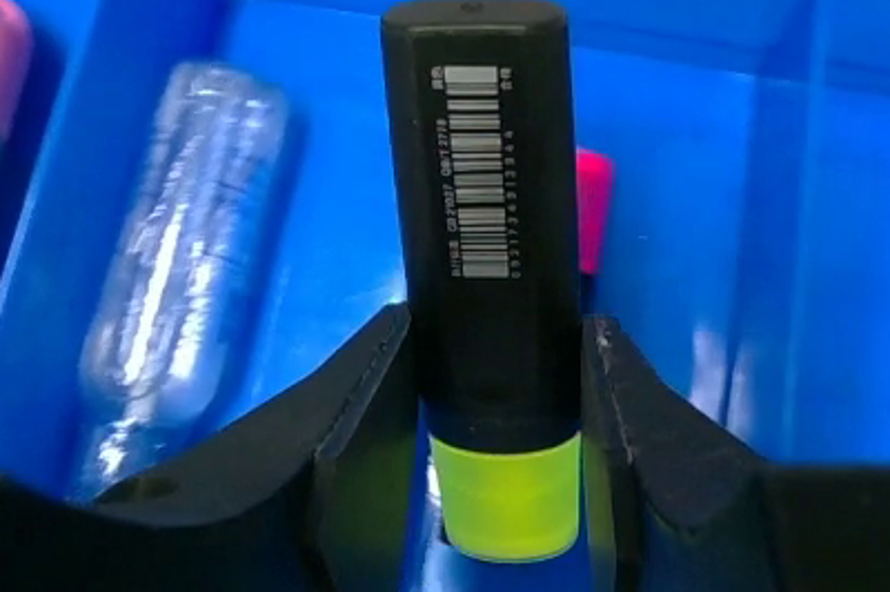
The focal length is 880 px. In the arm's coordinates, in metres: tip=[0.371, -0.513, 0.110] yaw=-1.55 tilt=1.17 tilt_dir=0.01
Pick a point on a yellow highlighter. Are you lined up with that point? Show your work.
Yellow highlighter: pixel (479, 214)
Spot straight below the gripper: (501, 331)
Error right in the picture ≈ -0.003 m
Error up in the picture ≈ 0.012 m
Picture right, in the arm's axes = (cos(yaw), sin(yaw)) = (cos(-1.55), sin(-1.55)) = (0.021, -1.000)
Picture up, in the arm's axes = (-sin(yaw), cos(yaw)) = (1.000, 0.021)
Move = error right * picture right + error up * picture up = -0.003 * (0.021, -1.000) + 0.012 * (1.000, 0.021) = (0.012, 0.003) m
Goal = tip + move = (0.371, -0.513) + (0.012, 0.003) = (0.383, -0.510) m
Length of the move = sqrt(0.012^2 + 0.003^2) = 0.012 m
Lined up (within 0.02 m)? 0.012 < 0.02, so yes
